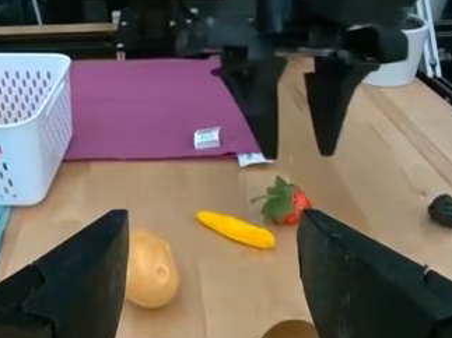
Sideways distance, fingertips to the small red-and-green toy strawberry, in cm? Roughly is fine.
right by 8

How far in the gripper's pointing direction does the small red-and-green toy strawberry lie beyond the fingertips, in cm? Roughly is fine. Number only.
22

